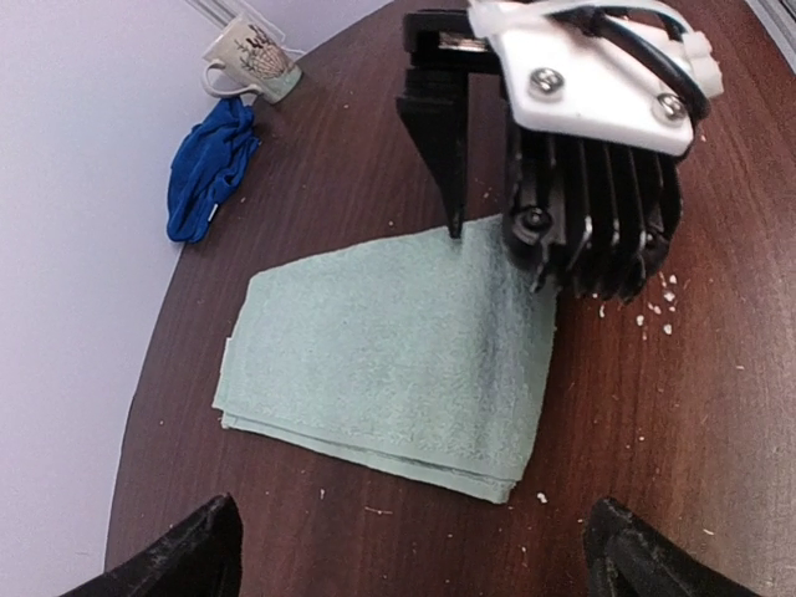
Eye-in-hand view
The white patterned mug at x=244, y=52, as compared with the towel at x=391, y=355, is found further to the left in the image.
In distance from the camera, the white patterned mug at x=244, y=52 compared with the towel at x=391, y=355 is farther.
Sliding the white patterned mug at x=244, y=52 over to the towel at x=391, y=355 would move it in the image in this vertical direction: down.
